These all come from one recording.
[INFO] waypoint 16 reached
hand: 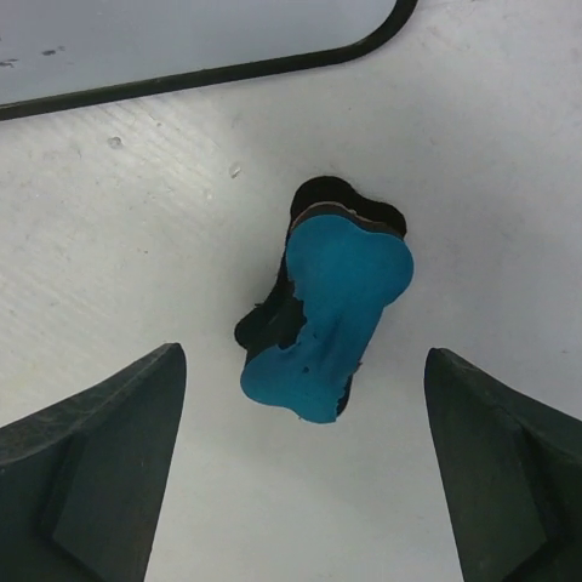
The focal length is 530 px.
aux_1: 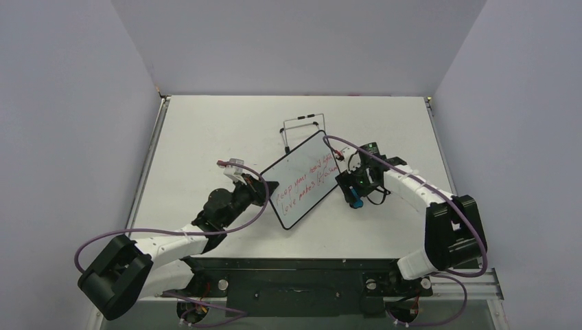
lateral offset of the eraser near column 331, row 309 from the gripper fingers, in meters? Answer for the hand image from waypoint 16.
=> Right: 0.008 m.
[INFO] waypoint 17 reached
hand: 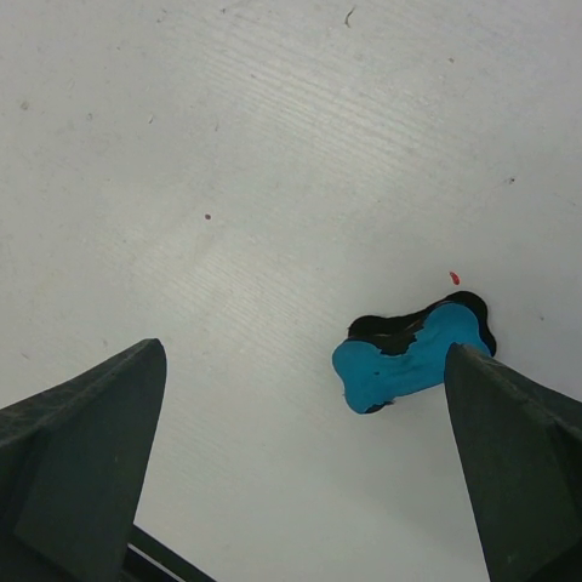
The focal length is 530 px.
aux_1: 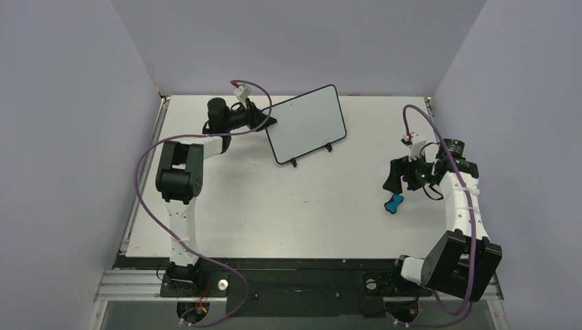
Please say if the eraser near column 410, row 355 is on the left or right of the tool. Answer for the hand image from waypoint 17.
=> Right.
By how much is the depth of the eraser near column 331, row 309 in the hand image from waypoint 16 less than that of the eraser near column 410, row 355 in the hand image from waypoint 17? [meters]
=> 0.088 m.
